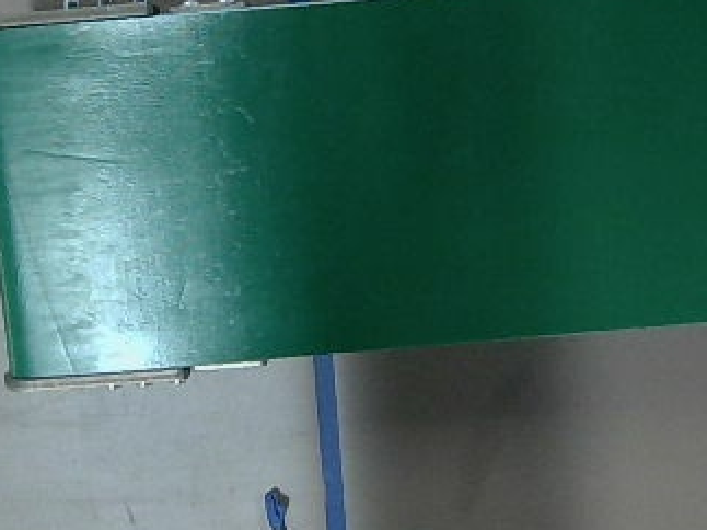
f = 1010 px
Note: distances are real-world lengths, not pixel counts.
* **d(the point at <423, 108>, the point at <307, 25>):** 5.9cm
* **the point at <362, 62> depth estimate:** 41.2cm
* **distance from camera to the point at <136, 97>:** 41.1cm
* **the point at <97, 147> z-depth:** 41.5cm
